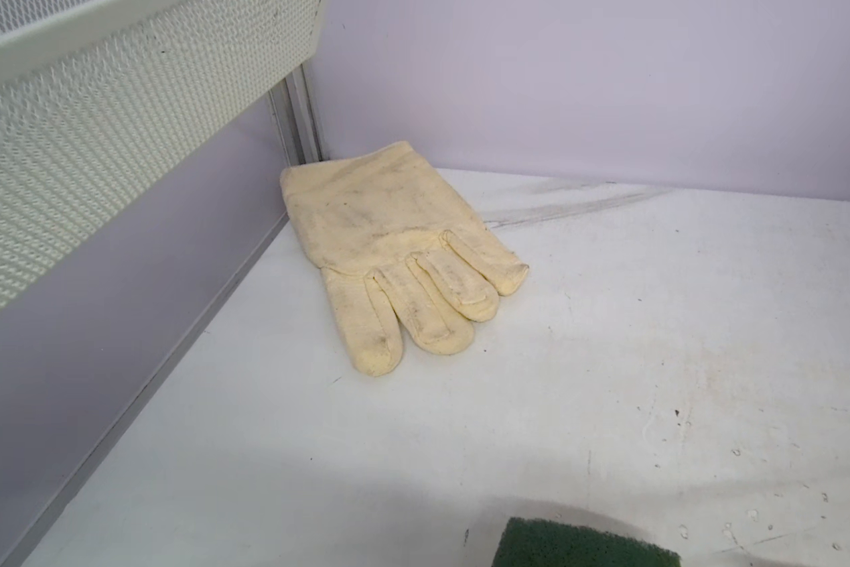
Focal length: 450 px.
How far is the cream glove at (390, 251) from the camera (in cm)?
35.0
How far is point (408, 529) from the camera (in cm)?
21.4
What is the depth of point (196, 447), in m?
0.253
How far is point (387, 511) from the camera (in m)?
0.220
